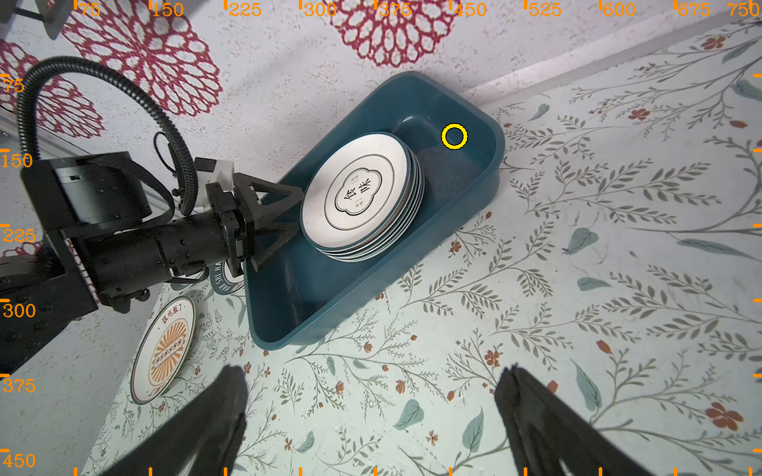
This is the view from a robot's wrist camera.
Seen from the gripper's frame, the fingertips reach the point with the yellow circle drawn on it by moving 4.2 inches right, 1.3 inches up and 12.3 inches forward.
